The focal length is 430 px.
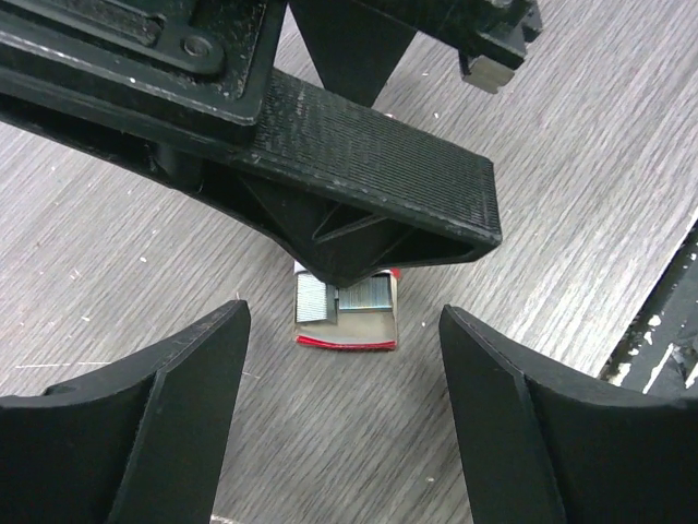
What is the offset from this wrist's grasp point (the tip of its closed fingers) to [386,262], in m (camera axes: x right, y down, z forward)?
(0.013, -0.017, -0.023)

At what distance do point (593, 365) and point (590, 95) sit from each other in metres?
0.115

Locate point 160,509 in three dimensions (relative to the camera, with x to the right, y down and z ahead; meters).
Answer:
(-0.037, 0.048, 0.083)

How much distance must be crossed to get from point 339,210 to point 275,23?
4.4 cm

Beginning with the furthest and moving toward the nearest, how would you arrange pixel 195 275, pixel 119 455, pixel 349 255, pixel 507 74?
pixel 195 275, pixel 349 255, pixel 507 74, pixel 119 455

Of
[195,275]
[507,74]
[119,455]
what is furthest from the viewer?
[195,275]

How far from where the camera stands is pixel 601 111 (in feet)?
0.588

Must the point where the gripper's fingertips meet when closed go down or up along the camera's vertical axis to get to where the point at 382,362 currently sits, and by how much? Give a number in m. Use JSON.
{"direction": "down", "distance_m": 0.020}

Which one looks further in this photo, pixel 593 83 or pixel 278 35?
pixel 593 83

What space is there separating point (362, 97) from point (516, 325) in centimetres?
11.2

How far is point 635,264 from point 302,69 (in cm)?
17.0

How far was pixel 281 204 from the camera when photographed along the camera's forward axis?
0.350 ft

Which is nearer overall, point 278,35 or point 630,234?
point 278,35

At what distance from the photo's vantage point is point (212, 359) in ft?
0.361

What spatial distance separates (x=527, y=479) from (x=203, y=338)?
0.254ft

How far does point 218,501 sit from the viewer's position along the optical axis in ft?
0.499

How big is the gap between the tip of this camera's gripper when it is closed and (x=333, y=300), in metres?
0.013

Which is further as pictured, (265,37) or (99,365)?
(99,365)

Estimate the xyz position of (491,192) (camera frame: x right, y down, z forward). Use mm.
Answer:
(30, -15, 91)

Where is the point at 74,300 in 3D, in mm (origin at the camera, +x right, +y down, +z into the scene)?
(-122, 16, 188)

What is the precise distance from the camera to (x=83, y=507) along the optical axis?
0.062 m

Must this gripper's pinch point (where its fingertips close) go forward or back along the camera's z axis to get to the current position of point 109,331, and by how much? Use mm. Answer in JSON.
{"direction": "forward", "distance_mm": 31}

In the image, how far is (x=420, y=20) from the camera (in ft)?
0.261

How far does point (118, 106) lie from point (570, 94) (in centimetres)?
18.6

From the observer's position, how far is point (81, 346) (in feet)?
0.590

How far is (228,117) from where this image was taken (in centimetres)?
6.2

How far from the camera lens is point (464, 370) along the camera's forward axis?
4.67 inches
